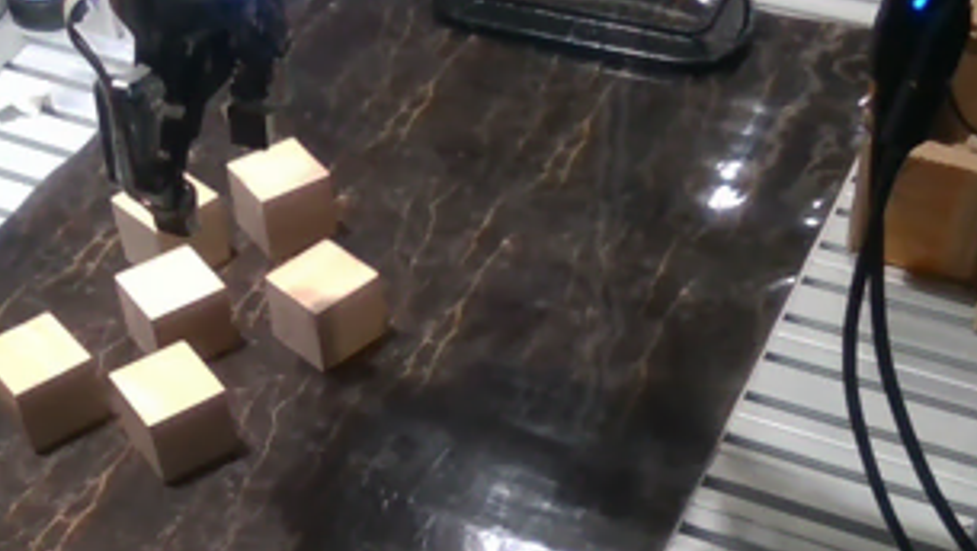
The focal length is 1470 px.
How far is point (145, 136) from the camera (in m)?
0.742
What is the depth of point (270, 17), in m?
0.817
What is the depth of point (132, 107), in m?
0.729
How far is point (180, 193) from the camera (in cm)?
79.2
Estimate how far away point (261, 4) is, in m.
0.812
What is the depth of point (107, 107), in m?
0.737
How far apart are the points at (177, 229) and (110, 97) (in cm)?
9.5
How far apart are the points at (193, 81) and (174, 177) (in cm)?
5.1
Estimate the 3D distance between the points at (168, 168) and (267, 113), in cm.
10.2
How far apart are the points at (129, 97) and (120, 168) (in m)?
0.047
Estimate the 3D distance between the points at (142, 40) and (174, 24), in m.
0.021
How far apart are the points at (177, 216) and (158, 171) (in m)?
0.042
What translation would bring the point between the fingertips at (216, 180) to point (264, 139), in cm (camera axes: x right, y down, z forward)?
2.6, -2.8, 1.9
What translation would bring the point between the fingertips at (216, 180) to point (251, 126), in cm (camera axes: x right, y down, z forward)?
1.8, -3.5, 1.7
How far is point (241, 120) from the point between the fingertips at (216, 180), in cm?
4.4
